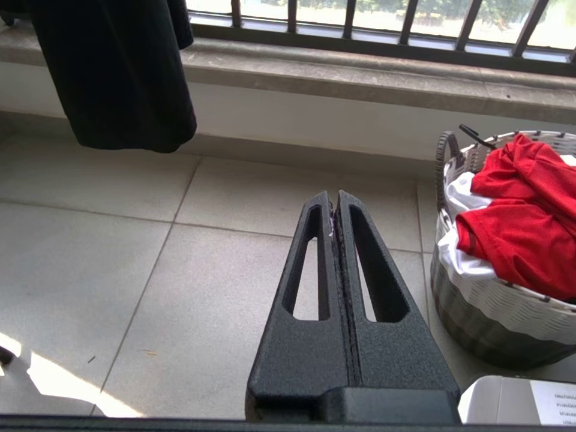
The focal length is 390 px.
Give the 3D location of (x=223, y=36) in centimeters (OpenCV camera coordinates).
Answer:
(-15.6, -42.8, 93.5)

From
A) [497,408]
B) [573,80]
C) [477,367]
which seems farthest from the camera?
[573,80]

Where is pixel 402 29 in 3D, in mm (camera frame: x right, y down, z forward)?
(253, -416, 865)

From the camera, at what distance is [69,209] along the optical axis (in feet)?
3.220

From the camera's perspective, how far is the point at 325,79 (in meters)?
0.884

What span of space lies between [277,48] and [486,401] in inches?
32.57

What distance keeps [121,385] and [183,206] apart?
44.3cm

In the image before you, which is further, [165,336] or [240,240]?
[240,240]

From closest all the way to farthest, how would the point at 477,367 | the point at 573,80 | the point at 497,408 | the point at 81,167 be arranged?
the point at 497,408 < the point at 477,367 < the point at 573,80 < the point at 81,167

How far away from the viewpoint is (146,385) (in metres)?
0.719

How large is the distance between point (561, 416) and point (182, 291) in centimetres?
68.7

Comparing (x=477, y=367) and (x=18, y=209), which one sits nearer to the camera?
(x=477, y=367)

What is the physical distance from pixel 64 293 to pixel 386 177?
838 mm

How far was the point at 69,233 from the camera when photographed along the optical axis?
0.936 metres

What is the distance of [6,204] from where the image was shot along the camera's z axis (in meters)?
0.985

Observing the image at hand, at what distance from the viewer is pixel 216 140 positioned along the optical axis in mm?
1073

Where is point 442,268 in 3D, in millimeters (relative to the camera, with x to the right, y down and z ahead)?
(260, 89, 653)

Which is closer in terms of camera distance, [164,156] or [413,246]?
[413,246]

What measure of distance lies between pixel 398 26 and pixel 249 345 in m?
0.781

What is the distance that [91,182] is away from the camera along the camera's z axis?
3.420ft

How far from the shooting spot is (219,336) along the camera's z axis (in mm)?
784

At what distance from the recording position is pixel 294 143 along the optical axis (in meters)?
1.046

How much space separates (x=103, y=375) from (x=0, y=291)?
0.318 m
